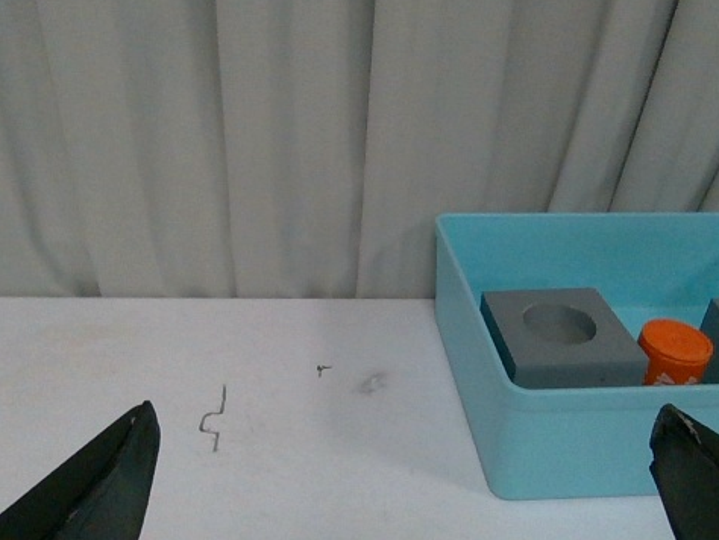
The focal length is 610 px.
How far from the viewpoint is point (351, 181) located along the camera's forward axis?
0.525 metres

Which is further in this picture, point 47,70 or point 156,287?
point 156,287

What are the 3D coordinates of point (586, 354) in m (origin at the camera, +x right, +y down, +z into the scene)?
(0.148, 0.055, 0.399)

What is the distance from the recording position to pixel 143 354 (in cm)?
51.4

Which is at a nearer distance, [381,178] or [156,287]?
[381,178]

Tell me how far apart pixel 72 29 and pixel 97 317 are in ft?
0.837

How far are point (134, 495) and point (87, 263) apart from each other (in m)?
0.527

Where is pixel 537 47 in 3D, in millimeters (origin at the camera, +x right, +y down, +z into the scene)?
(139, -174, 481)

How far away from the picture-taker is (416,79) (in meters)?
0.468

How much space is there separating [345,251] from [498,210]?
14.5cm

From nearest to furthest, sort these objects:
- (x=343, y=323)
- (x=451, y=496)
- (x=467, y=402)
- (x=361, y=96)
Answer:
(x=451, y=496) < (x=467, y=402) < (x=361, y=96) < (x=343, y=323)

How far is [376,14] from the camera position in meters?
0.441

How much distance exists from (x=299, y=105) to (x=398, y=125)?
8.0 cm

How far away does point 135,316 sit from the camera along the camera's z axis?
0.562m

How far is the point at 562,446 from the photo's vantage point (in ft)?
1.193

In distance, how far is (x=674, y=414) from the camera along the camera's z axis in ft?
0.321

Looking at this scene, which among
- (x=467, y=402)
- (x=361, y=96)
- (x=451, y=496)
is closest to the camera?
(x=451, y=496)

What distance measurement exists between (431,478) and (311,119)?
0.289 m

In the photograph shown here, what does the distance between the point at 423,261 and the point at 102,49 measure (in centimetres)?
32.3

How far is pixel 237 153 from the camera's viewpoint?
1.633 feet

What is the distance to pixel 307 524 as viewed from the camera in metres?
0.376

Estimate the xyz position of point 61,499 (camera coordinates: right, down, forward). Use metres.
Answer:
(-0.037, 0.029, 0.074)

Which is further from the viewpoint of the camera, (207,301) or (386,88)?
(207,301)
